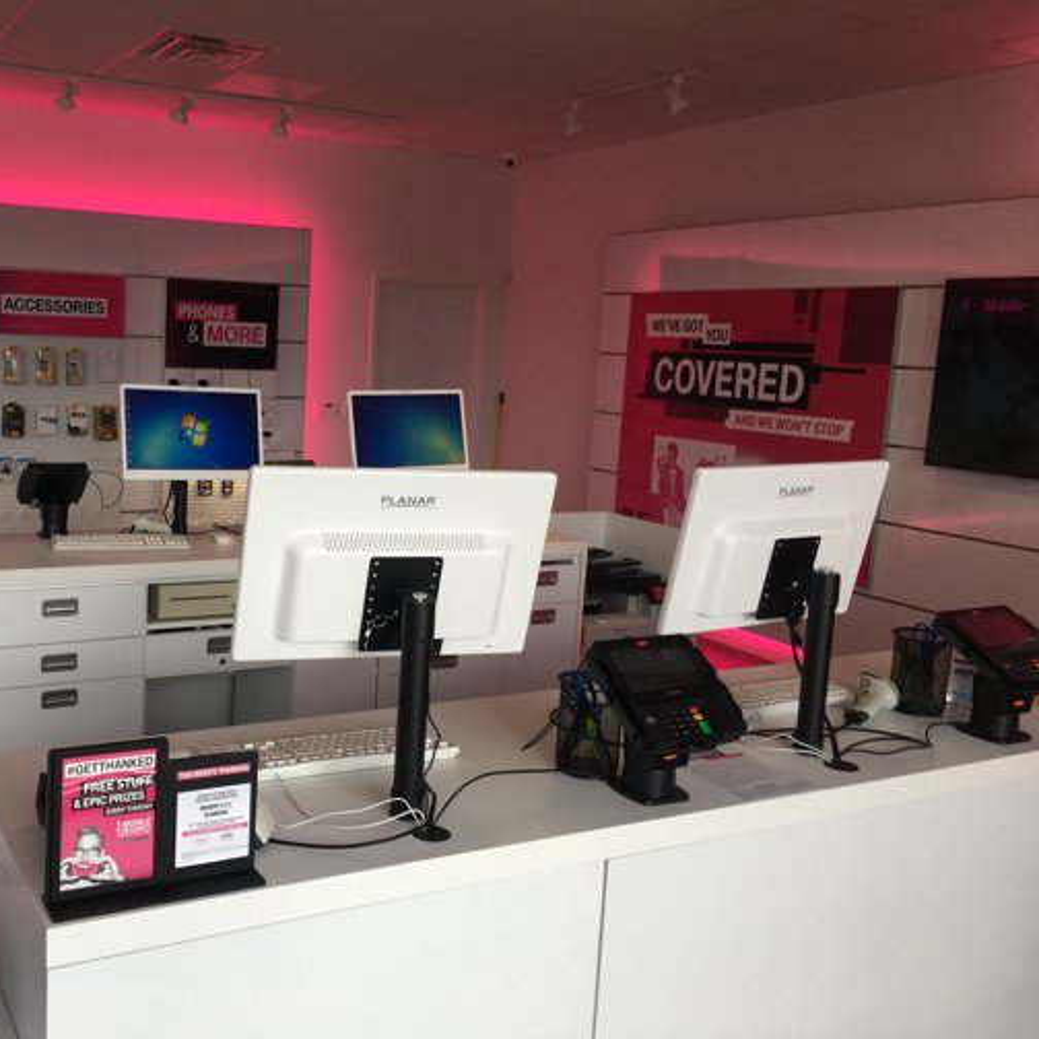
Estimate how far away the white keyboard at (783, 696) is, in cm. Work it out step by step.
Endpoints: (739, 706), (853, 695)
Actual span ≈ 28.1 cm
Apparent span = √((853 - 739)² + (706 - 695)²) = 115 px
Focal length ≈ 1170 px
Distance from the camera = focal length × actual span / apparent span = 1170 × 28.1 / 115 = 285.9 cm
